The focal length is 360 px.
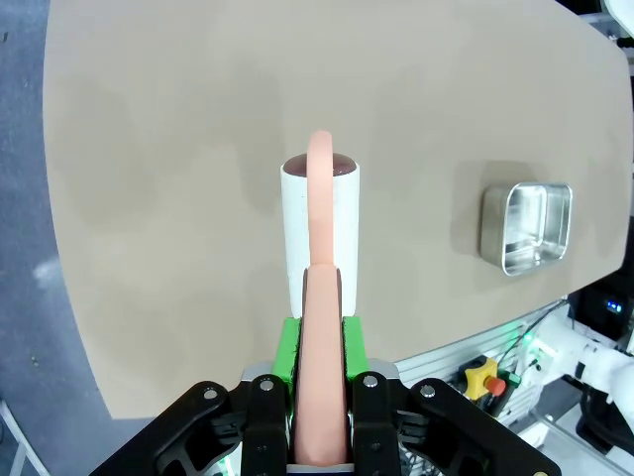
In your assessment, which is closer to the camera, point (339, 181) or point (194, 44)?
point (339, 181)

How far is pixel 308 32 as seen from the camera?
0.333 meters

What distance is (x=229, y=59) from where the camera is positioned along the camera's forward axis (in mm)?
313

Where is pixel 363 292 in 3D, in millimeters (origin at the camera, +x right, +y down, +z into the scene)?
(56, 58, 427)

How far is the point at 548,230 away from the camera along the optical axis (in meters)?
0.522

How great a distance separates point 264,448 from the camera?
8.1cm

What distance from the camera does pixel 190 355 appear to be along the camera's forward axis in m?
0.366

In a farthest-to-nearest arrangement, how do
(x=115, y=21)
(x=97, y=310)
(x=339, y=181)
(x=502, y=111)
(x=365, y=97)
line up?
(x=502, y=111) → (x=365, y=97) → (x=97, y=310) → (x=115, y=21) → (x=339, y=181)

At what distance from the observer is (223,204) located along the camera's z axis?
345 mm

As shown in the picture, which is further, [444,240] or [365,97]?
[444,240]

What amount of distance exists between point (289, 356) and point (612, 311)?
8.508 feet

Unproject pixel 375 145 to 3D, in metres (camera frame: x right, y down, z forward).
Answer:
(0.067, -0.110, 0.390)

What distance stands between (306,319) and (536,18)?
25.17 inches

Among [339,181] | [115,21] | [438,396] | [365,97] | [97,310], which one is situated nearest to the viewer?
[438,396]

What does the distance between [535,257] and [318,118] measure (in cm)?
40.2

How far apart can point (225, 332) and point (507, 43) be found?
55.9cm

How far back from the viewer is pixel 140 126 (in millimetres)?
299

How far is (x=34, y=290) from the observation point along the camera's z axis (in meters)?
1.040

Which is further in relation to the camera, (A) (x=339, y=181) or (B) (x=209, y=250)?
(B) (x=209, y=250)

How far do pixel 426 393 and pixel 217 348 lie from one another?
0.318 metres

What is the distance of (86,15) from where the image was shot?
24.8 centimetres

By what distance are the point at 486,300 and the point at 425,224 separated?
190 millimetres

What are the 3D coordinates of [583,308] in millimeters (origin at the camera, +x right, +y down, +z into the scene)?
(1910, 466, 2039)
